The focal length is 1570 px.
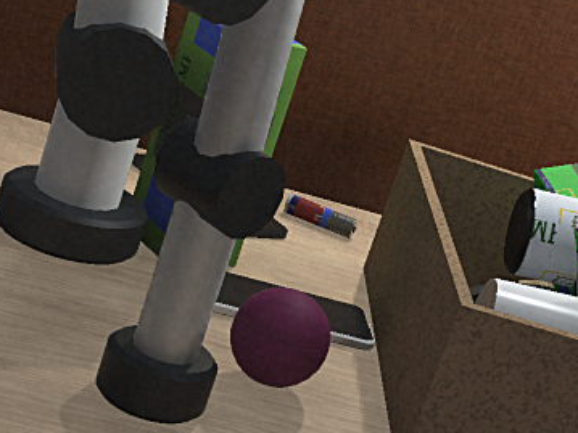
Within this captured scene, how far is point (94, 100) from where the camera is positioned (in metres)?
1.12

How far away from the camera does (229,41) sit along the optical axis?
2.919ft

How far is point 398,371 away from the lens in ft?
3.52

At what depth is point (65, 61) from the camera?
1104 mm

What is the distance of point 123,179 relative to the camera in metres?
1.17

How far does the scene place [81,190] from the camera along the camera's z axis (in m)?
1.15

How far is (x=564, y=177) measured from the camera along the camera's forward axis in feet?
3.97

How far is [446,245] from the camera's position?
105.5 centimetres

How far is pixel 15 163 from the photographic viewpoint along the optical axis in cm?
131.5

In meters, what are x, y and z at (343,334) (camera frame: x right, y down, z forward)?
(0.040, 0.087, 1.160)
